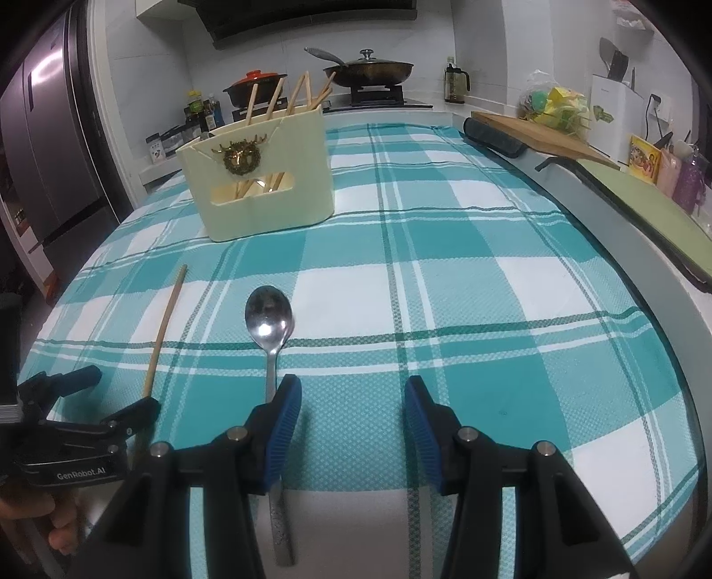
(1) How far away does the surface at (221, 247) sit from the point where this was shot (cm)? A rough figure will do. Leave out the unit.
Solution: 28
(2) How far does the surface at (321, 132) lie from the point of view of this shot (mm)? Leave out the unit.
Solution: 233
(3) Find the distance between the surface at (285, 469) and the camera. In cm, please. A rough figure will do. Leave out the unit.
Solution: 12
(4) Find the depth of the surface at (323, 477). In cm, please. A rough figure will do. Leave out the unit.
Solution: 12
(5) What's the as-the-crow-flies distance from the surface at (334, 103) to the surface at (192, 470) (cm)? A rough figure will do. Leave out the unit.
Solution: 110
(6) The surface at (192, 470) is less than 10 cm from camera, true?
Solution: yes
